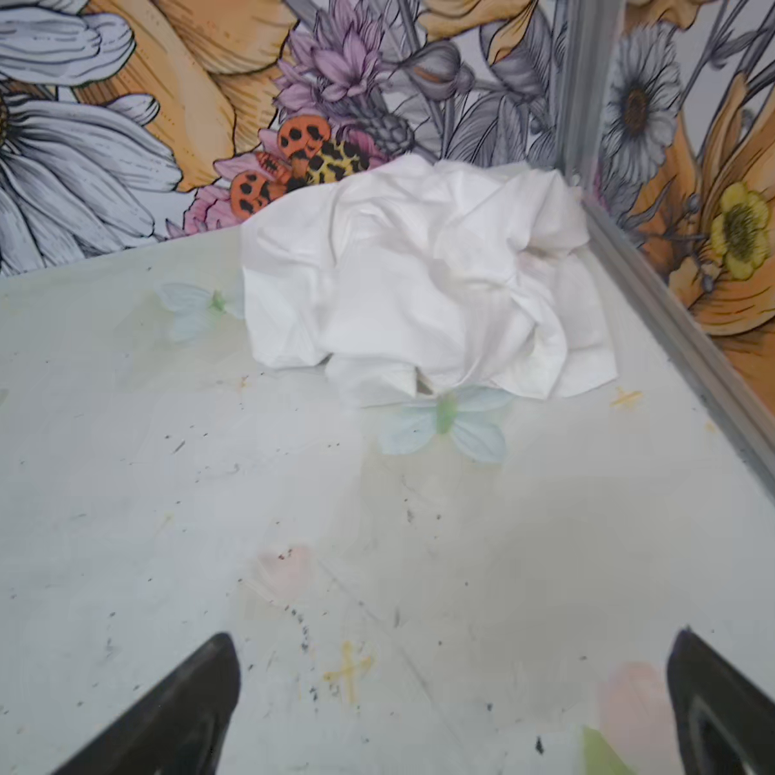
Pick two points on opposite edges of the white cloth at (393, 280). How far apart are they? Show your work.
True size ≈ 27.2 cm
Edge pixels: (243, 285), (589, 274)
Size in pixels = √((589 − 243)² + (285 − 274)²) = 346 px
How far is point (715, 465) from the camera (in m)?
0.266
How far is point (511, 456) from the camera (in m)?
0.280
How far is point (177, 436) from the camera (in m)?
0.308
